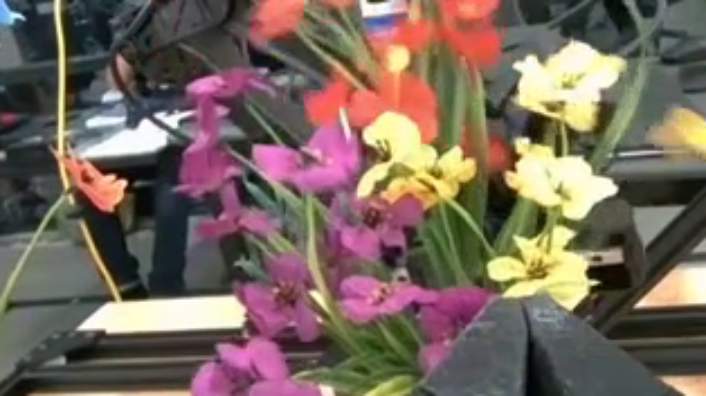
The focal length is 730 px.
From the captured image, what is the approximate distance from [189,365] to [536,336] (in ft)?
2.055

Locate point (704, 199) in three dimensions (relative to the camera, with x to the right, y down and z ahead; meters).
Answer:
(0.240, 0.001, 0.472)

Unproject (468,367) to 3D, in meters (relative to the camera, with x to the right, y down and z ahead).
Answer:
(0.013, 0.019, 0.080)

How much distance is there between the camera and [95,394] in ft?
2.257

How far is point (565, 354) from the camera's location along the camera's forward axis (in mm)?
82

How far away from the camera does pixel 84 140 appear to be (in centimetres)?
215.7

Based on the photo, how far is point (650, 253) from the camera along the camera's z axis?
49.9 cm

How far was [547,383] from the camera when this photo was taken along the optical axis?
0.082 meters

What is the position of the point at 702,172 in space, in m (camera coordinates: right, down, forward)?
(0.369, -0.027, 0.731)

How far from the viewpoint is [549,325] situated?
92 millimetres

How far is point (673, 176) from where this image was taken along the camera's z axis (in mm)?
740

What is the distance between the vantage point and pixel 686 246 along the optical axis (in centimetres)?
48.2

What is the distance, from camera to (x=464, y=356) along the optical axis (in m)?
0.084
